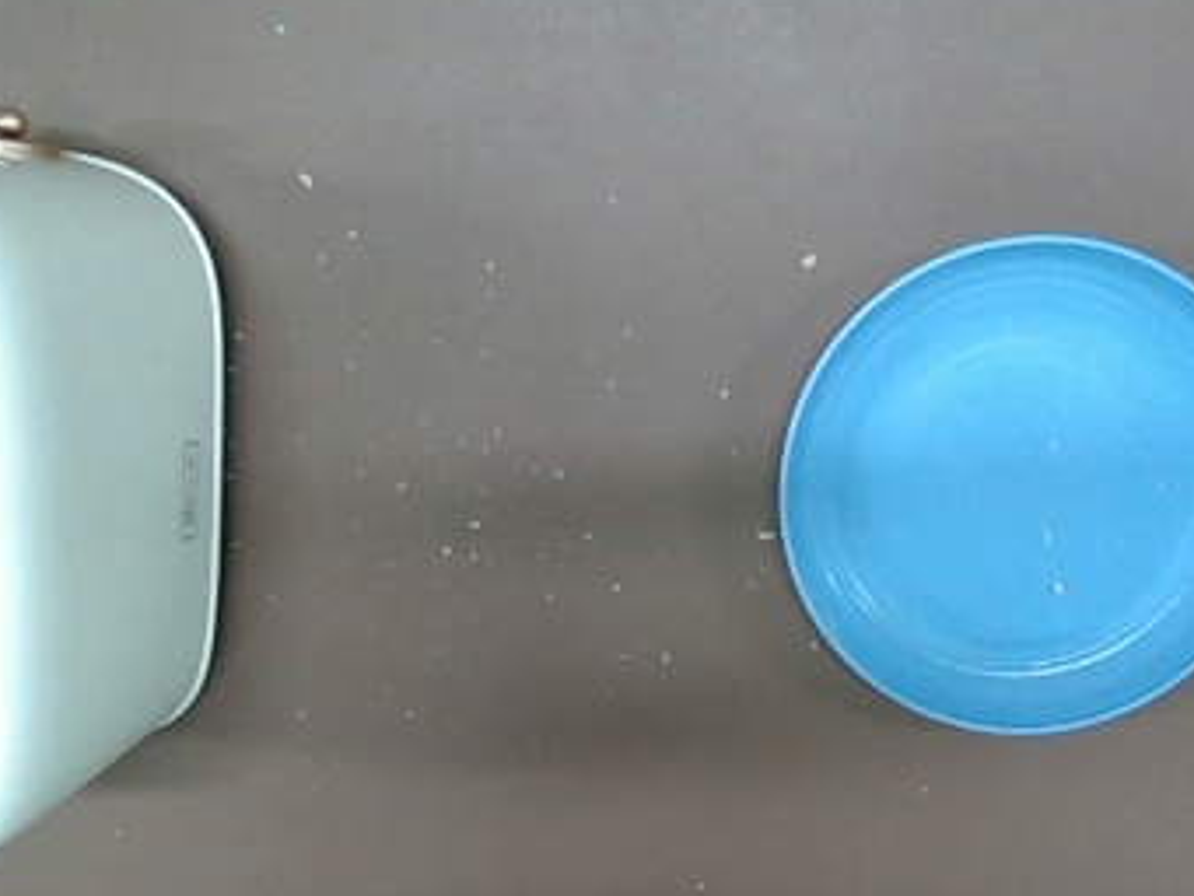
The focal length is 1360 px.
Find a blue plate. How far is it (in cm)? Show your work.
Pixel: (1034, 453)
Endpoints: (1034, 239), (1034, 733)
Size in pixels = 733 − 239 = 494 px
True size ≈ 19.9 cm
Distance = focal length × true size / size in pixels = 1360 × 19.9 / 494 = 54.8 cm
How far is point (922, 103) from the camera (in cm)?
51.5
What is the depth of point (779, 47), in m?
0.510
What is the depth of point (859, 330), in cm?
51.9
